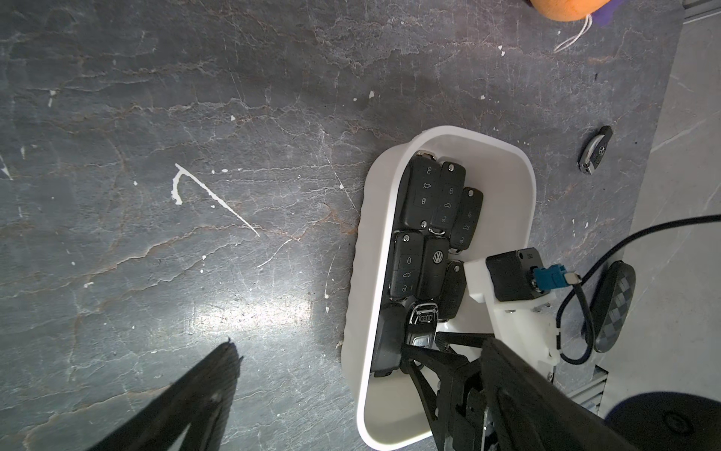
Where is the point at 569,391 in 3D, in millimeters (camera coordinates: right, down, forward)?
(423, 332, 507)

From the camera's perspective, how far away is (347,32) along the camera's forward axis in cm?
19.9

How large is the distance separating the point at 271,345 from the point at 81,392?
0.117 metres

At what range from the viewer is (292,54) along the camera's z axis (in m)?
0.184

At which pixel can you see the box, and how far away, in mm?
(507, 188), 251 mm

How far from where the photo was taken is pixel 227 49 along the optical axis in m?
0.167

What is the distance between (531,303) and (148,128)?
0.871 feet

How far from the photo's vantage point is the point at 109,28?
14.1cm

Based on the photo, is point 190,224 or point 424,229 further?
point 424,229

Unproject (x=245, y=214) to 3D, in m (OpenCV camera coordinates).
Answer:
(-0.086, -0.001, 0.188)

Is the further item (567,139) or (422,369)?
(567,139)

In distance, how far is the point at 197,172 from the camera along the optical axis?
0.171m

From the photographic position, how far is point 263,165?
0.188 meters

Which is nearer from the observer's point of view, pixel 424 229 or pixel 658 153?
pixel 424 229

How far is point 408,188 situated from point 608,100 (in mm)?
404

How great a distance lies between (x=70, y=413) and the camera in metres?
0.162

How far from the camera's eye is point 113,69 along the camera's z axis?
14.5 centimetres

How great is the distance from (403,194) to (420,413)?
0.191 metres
